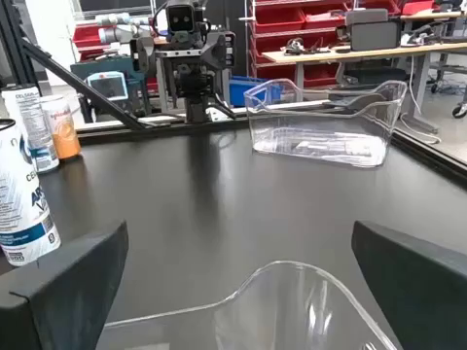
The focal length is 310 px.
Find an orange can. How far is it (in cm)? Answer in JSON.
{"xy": [55, 106], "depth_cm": 61.0}
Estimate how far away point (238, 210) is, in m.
0.429
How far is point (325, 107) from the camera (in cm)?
72.2
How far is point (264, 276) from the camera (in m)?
0.313
